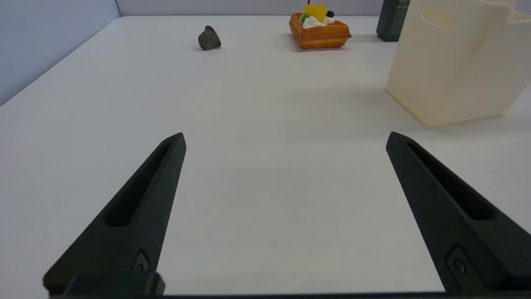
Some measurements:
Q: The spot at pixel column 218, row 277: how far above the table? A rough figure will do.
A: 0 millimeters
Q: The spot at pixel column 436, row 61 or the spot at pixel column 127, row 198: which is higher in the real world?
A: the spot at pixel column 127, row 198
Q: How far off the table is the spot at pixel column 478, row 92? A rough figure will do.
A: 40 millimeters
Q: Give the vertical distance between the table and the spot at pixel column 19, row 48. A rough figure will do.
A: 33 millimeters
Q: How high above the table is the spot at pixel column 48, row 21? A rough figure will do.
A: 46 millimeters
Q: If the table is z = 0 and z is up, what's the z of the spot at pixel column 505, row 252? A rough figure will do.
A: 107 millimeters
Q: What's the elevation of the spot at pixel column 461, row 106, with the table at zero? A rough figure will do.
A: 24 millimeters
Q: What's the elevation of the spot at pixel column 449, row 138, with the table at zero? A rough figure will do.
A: 0 millimeters
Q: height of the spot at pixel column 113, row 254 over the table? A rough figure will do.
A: 107 millimeters
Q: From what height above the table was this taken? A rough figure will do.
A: 169 millimeters
